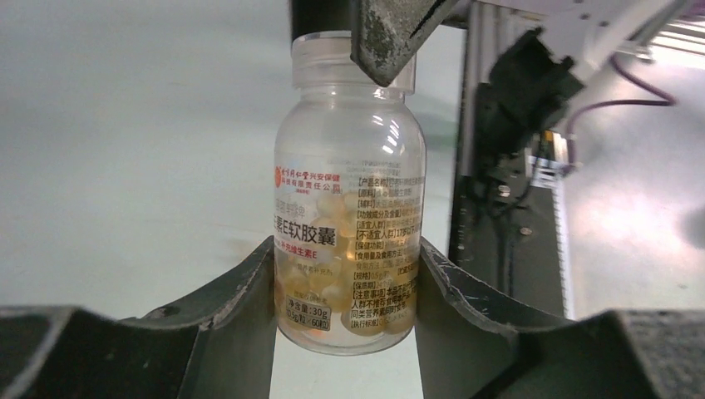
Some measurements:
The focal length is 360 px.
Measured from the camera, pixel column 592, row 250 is 42.1 cm away.
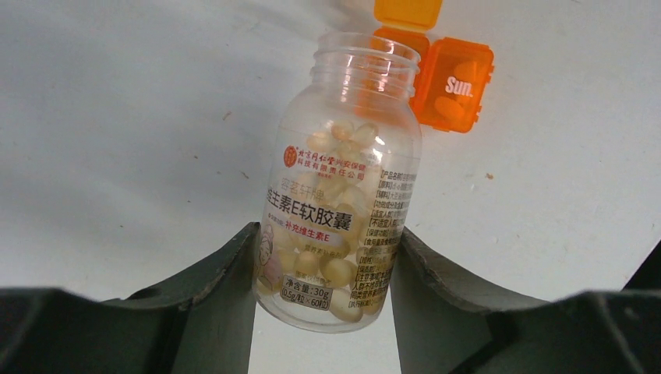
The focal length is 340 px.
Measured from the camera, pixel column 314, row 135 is 9.9 cm away.
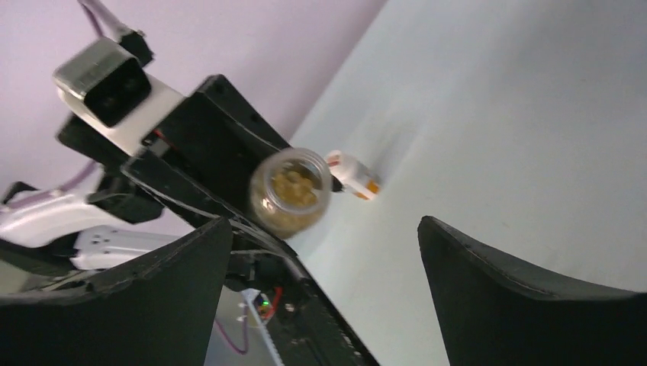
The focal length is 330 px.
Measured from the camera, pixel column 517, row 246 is 38.1 cm away.
